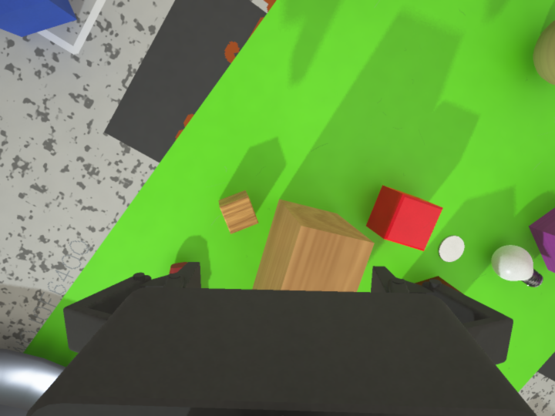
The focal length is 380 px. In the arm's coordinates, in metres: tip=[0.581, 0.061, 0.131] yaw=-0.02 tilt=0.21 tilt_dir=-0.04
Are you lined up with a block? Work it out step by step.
Block: pixel (237, 212)
Spot straight below the gripper: (265, 236)
Error right in the picture: about -0.019 m
Error up in the picture: about 0.021 m
Picture right, in the arm's axes = (cos(yaw), sin(yaw)) = (cos(-0.02), sin(-0.02)) = (1.000, -0.020)
Picture up, in the arm's axes = (-sin(yaw), cos(yaw)) = (0.020, 1.000)
Move = error right * picture right + error up * picture up = -0.019 * (1.000, -0.020) + 0.021 * (0.020, 1.000) = (-0.019, 0.021) m
Goal = tip + move = (0.581, 0.061) + (-0.019, 0.021) = (0.562, 0.082) m
Distance to move = sqrt((-0.019)^2 + 0.021^2) = 0.028 m
Lined up (within 0.02 m)? 0.028 >= 0.02, so no
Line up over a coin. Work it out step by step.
Coin: pixel (451, 248)
Spot straight below the gripper: (265, 236)
Error right in the picture: about 0.130 m
Error up in the picture: about -0.015 m
Picture right, in the arm's axes = (cos(yaw), sin(yaw)) = (cos(-0.02), sin(-0.02)) = (1.000, -0.020)
Picture up, in the arm's axes = (-sin(yaw), cos(yaw)) = (0.020, 1.000)
Move = error right * picture right + error up * picture up = 0.130 * (1.000, -0.020) + (-0.015) * (0.020, 1.000) = (0.130, -0.018) m
Goal = tip + move = (0.581, 0.061) + (0.130, -0.018) = (0.711, 0.043) m
Distance to move = sqrt(0.130^2 + (-0.018)^2) = 0.131 m
Lined up before moving (within 0.02 m)? 0.131 >= 0.02, so no
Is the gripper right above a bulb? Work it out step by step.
Bulb: pixel (516, 266)
Spot straight below the gripper: (265, 236)
Error right in the picture: about 0.164 m
Error up in the picture: about -0.022 m
Picture right, in the arm's axes = (cos(yaw), sin(yaw)) = (cos(-0.02), sin(-0.02)) = (1.000, -0.020)
Picture up, in the arm's axes = (-sin(yaw), cos(yaw)) = (0.020, 1.000)
Move = error right * picture right + error up * picture up = 0.164 * (1.000, -0.020) + (-0.022) * (0.020, 1.000) = (0.164, -0.025) m
Goal = tip + move = (0.581, 0.061) + (0.164, -0.025) = (0.745, 0.036) m
Distance to move = sqrt(0.164^2 + (-0.025)^2) = 0.166 m
Lined up (within 0.02 m)? 0.166 >= 0.02, so no
